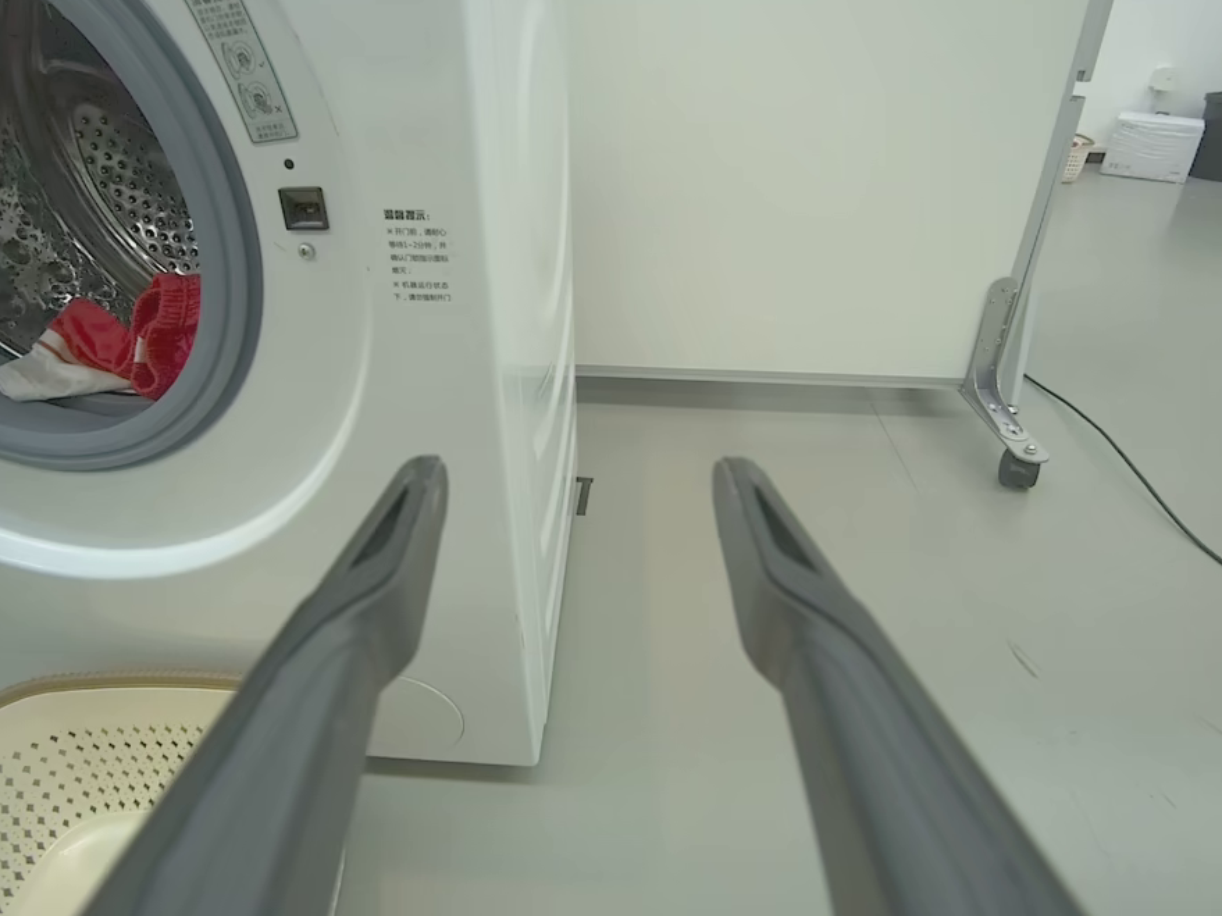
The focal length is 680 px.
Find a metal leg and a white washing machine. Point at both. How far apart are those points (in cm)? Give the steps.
Metal leg: pixel (1026, 455), depth ≈ 84.1 cm
White washing machine: pixel (13, 111), depth ≈ 65.2 cm
Gap across the image ≈ 117.6 cm
Depth gap = 84.1 − 65.2 = 18.9 cm
Straight-line distance = √(gap across the image² + depth gap²) = √(117.6² + 18.9²) = 119.1 cm
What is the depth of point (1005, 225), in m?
0.855
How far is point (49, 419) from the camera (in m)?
0.447
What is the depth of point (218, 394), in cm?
39.1
